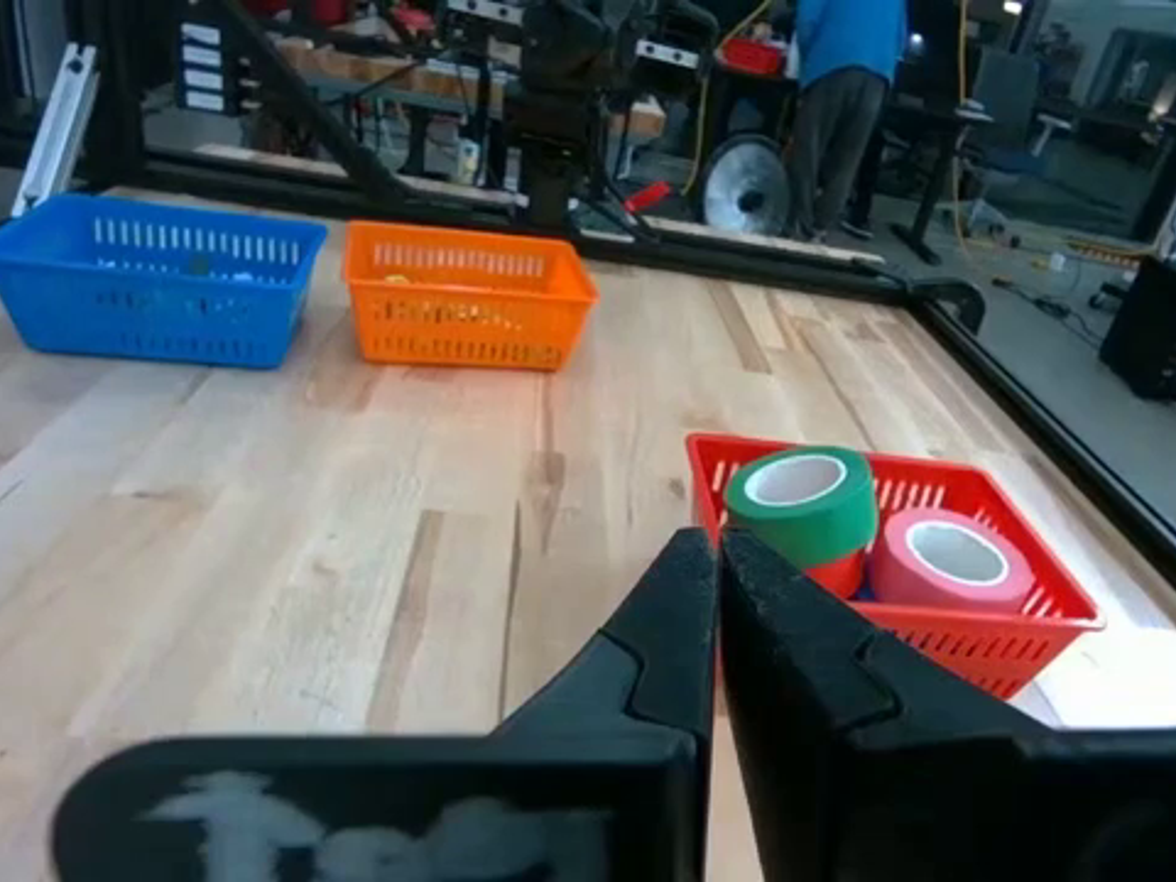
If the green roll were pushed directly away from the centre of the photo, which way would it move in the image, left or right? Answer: Right.
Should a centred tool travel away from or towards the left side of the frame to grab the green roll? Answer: Away from.
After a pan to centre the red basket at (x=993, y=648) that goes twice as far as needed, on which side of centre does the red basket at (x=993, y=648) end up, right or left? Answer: Left.
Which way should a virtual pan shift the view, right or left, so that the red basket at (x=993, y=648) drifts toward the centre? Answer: Right.
